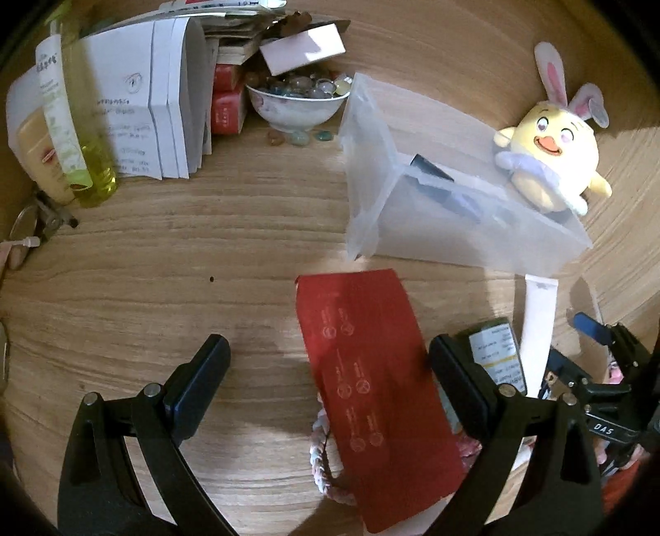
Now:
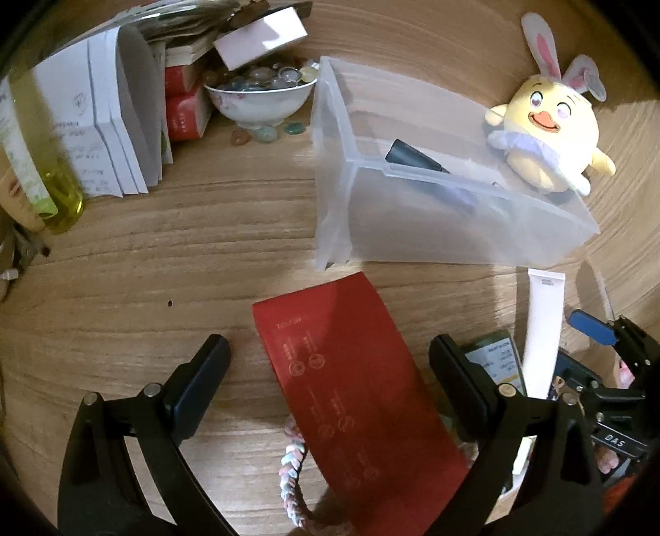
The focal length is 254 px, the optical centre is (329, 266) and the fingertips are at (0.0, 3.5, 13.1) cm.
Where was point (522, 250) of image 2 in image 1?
[520, 258]
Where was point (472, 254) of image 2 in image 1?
[477, 258]
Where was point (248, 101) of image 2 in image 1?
[289, 106]
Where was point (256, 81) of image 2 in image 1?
[297, 88]
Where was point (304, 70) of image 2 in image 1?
[338, 83]
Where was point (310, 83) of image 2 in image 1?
[344, 96]
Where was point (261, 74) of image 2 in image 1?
[301, 83]
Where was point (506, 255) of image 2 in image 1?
[507, 261]
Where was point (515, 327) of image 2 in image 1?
[513, 326]
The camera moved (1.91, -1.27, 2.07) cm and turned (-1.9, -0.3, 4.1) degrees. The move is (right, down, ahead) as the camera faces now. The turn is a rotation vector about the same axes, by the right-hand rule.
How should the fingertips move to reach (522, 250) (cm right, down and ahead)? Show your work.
Match in image 1: (520, 258)
Lens distortion: too large to triangulate
Depth by eye ~ 15.4 cm
Right of the camera ~ 14.8 cm
Down from the camera ~ -1.3 cm
Offset = (right, down, depth) - fingertips = (14.8, -1.3, 15.4) - (0.0, 3.5, 13.1) = (14.8, -4.8, 2.3) cm
Would closing now pinch that exact spot? no
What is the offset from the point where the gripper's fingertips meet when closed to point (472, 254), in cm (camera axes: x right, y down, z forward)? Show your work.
Match in image 1: (477, 258)
Lens distortion: too large to triangulate
Depth by eye ~ 15.6 cm
Right of the camera ~ 9.9 cm
Down from the camera ~ -0.8 cm
Offset = (right, down, depth) - fingertips = (9.9, -0.8, 15.6) - (0.0, 3.5, 13.1) = (9.9, -4.3, 2.5) cm
Would closing now pinch that exact spot? no
